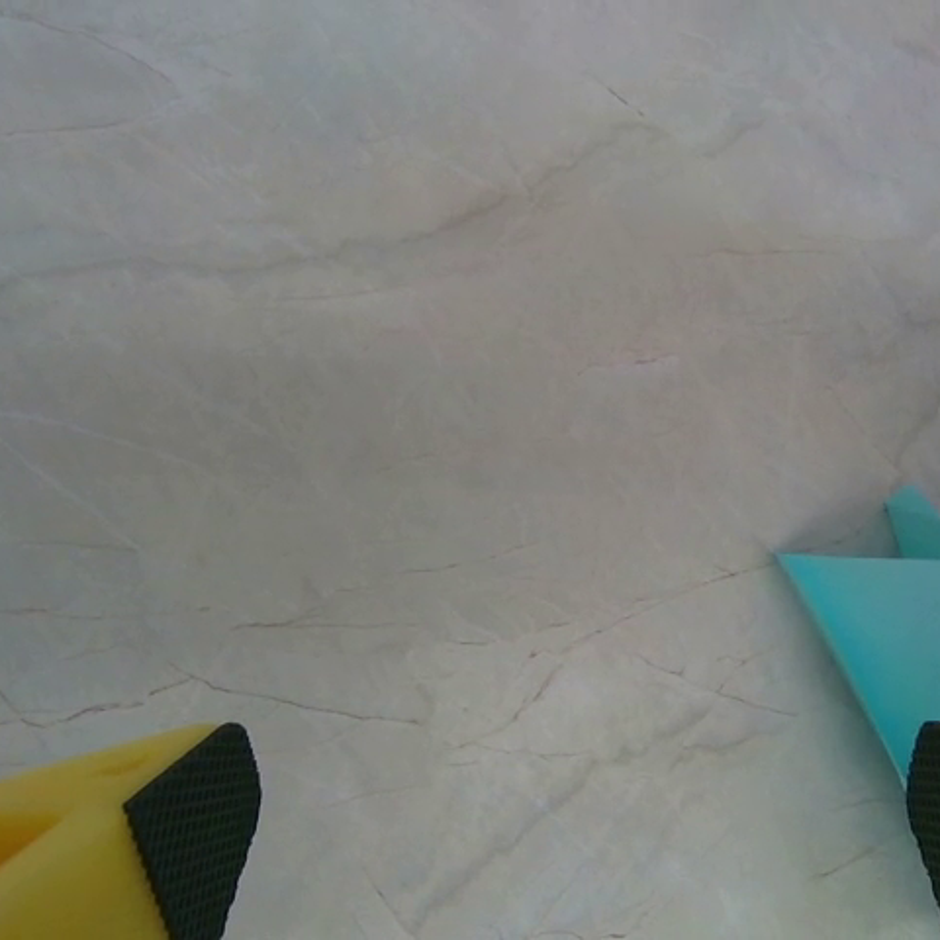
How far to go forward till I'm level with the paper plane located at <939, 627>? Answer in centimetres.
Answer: 12.4 centimeters
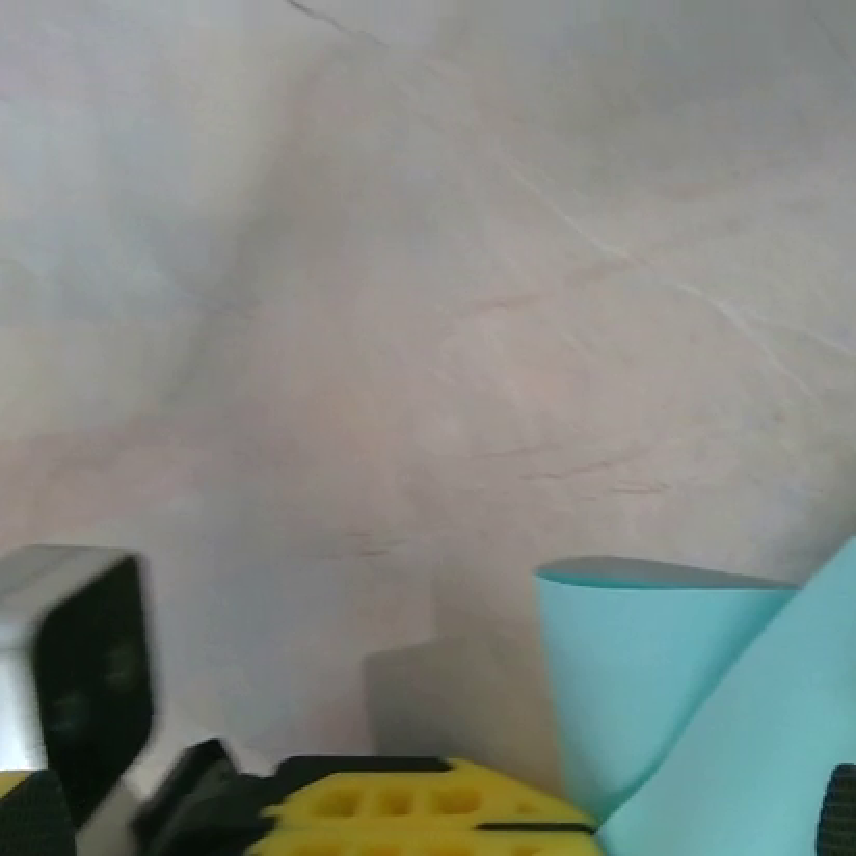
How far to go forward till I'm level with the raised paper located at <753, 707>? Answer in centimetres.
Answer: 3.4 centimeters
